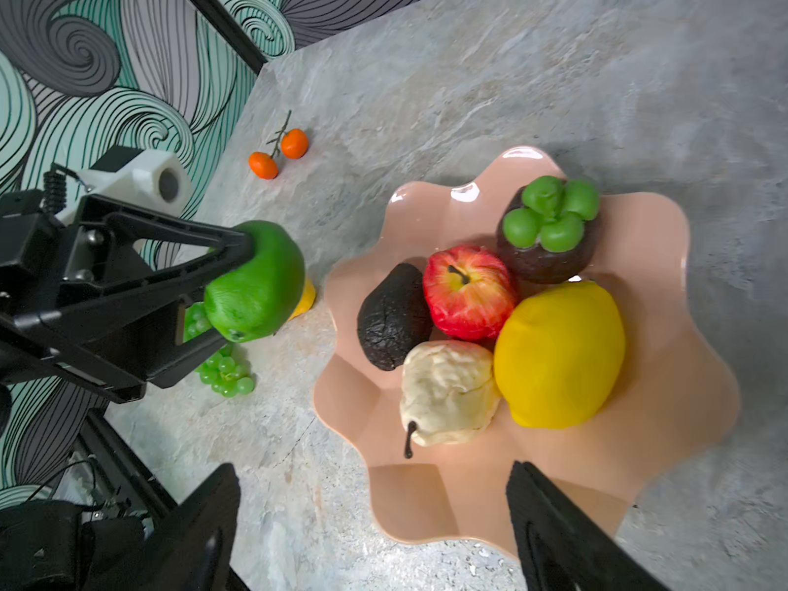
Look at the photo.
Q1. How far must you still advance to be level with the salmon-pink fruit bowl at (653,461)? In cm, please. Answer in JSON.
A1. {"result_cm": 4}

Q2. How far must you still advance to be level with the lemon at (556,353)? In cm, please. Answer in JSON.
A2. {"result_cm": 8}

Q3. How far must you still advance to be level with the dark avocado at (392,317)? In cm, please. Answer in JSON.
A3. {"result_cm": 14}

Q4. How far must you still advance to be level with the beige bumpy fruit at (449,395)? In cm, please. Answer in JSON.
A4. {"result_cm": 9}

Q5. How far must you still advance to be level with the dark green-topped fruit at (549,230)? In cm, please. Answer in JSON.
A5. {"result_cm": 11}

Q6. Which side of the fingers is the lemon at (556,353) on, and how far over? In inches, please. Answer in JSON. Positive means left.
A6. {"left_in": -4}

